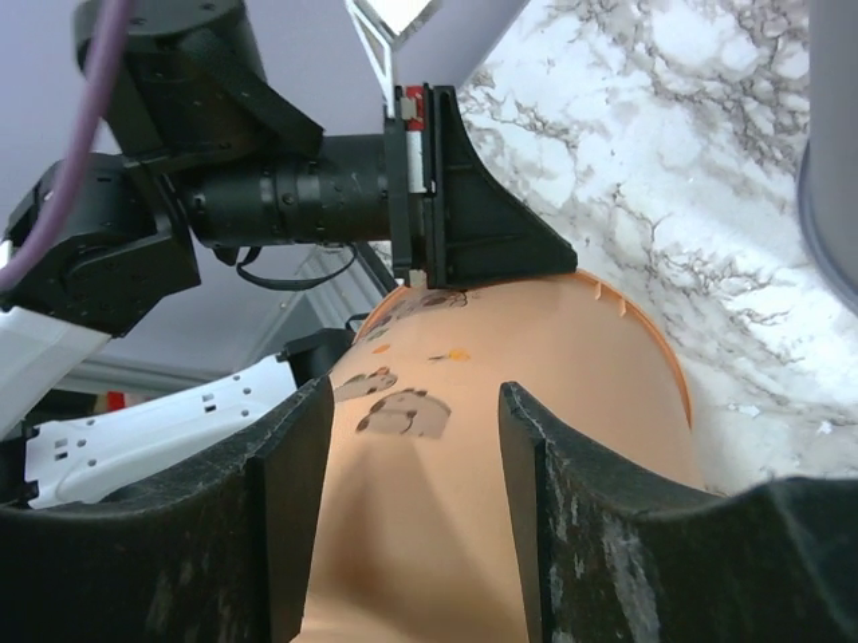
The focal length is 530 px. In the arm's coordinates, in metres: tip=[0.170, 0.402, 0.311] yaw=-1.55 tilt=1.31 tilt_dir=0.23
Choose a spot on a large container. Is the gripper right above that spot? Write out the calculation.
Large container: pixel (416, 563)
Where the gripper would land: (488, 414)
Gap right in the picture ≈ -0.004 m
Gap up in the picture ≈ -0.045 m
Picture right, in the arm's axes = (cos(yaw), sin(yaw)) = (cos(-1.55), sin(-1.55)) = (0.021, -1.000)
Picture up, in the arm's axes = (-sin(yaw), cos(yaw)) = (1.000, 0.021)
Move = gap right × picture right + gap up × picture up = -0.004 × (0.021, -1.000) + (-0.045) × (1.000, 0.021) = (-0.045, 0.003) m
New position = tip + move = (0.170, 0.402) + (-0.045, 0.003) = (0.125, 0.405) m
Length of the move = √((-0.045)² + 0.003²) = 0.045 m
Lined up (within 0.02 m)? 0.045 ≥ 0.02, so no
